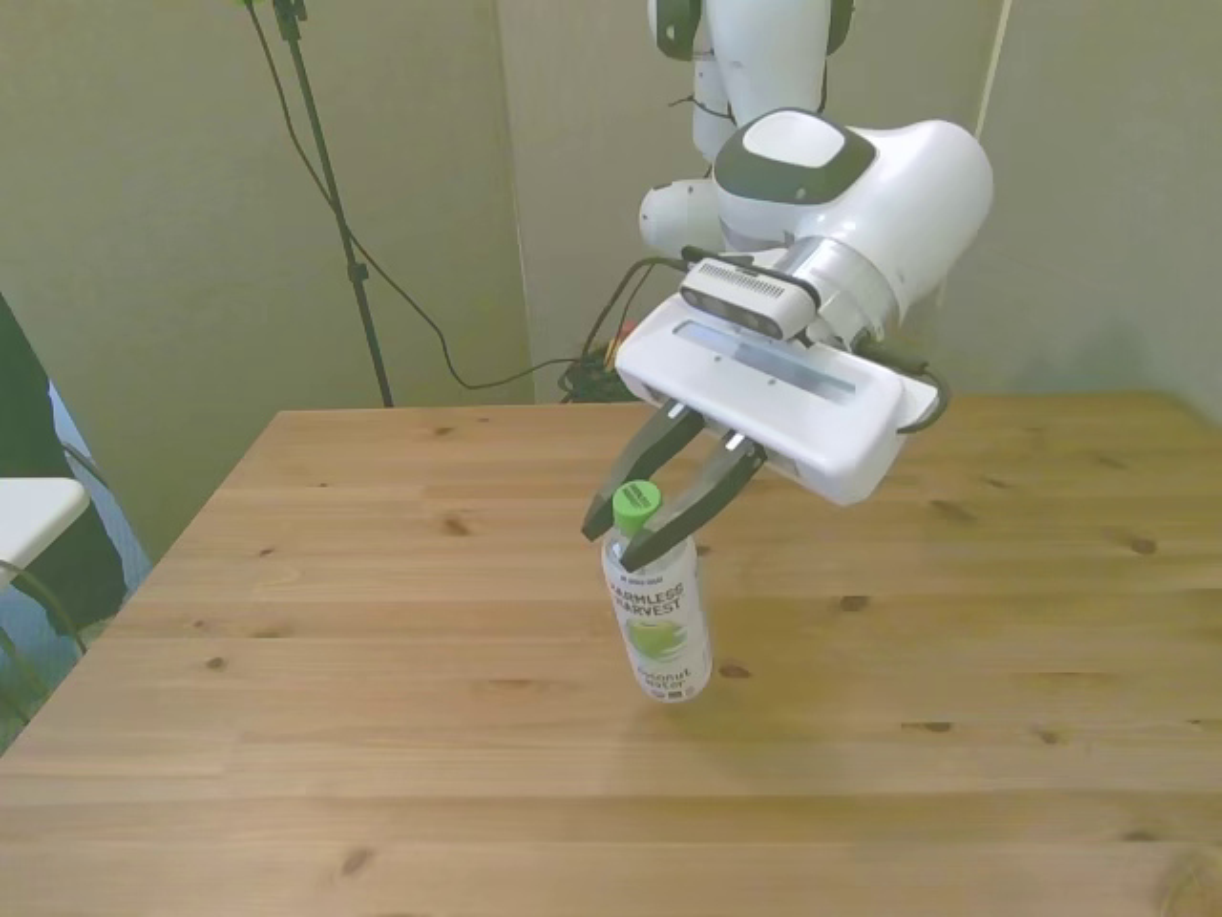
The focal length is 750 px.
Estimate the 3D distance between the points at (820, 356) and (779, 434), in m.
0.058
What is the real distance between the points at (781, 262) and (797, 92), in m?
0.260
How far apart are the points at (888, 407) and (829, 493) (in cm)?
5.5
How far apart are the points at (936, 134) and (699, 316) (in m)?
0.186
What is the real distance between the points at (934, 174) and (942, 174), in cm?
0.5
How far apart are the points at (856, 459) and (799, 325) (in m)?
0.101
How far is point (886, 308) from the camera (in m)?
0.446
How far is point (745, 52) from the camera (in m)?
0.623
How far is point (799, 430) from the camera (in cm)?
41.0
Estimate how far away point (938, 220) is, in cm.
45.0
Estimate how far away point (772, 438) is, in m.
0.416
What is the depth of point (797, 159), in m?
0.473
